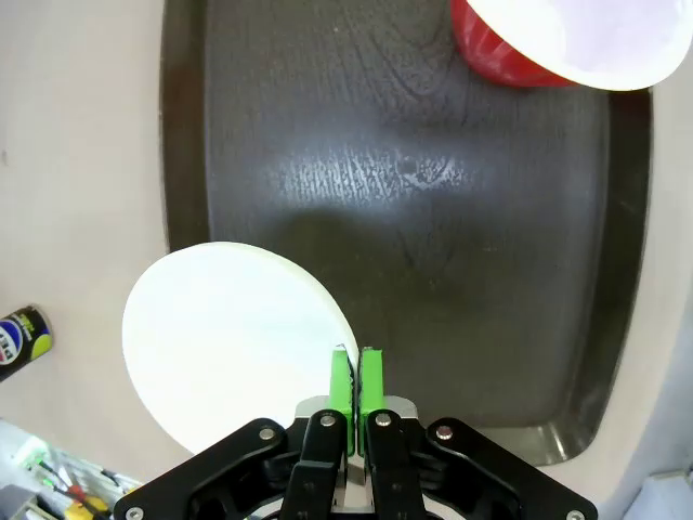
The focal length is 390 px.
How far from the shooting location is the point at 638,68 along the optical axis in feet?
0.282

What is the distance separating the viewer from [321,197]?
225 millimetres

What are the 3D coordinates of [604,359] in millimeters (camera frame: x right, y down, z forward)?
(166, 58, 210)

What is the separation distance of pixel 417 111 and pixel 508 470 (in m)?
0.183

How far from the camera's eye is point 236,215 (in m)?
0.236

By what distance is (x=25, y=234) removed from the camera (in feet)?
0.915

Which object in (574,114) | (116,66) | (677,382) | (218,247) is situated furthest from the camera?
(677,382)

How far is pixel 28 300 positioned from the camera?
0.986ft

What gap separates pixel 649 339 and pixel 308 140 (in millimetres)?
271

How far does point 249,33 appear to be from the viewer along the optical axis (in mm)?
203

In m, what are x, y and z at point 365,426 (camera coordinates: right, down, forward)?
(0.005, 0.043, 0.103)

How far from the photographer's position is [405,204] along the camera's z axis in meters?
0.218

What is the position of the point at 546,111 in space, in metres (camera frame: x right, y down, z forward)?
(0.112, -0.089, 0.190)

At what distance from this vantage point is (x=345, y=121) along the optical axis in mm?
210

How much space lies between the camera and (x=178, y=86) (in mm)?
204

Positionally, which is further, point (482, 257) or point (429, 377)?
point (429, 377)

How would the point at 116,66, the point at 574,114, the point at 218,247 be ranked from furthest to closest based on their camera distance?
the point at 116,66
the point at 574,114
the point at 218,247

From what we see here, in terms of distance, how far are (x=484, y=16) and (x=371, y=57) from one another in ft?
0.380

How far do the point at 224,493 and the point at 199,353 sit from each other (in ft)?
0.283

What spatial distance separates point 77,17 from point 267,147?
217 mm

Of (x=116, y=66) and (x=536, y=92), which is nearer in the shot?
(x=536, y=92)

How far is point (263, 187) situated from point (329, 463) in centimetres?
17.8

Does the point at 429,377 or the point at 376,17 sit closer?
the point at 376,17
